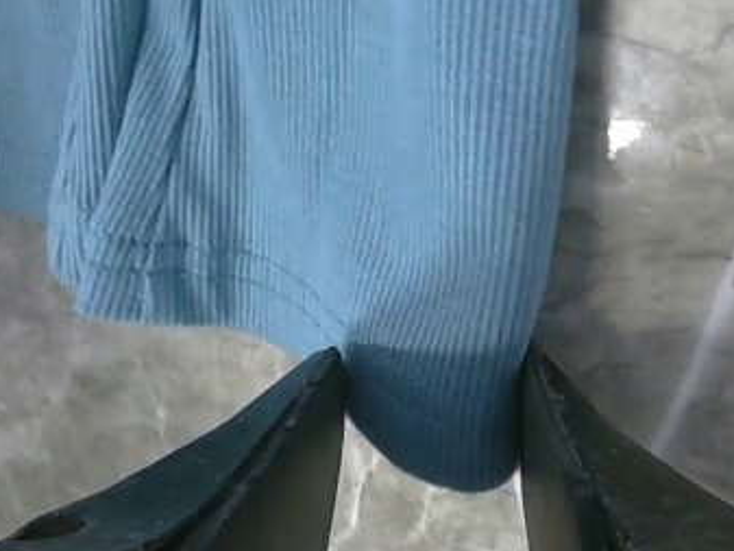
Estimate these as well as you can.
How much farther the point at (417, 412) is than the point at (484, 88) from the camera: 0.9 inches.
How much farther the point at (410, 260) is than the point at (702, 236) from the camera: 0.8 inches.
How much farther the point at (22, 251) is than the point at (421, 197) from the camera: 4.4 inches.
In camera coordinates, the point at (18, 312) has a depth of 10.4 inches.
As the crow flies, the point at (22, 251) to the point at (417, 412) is 5.8 inches.
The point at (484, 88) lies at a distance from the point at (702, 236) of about 1.5 inches.
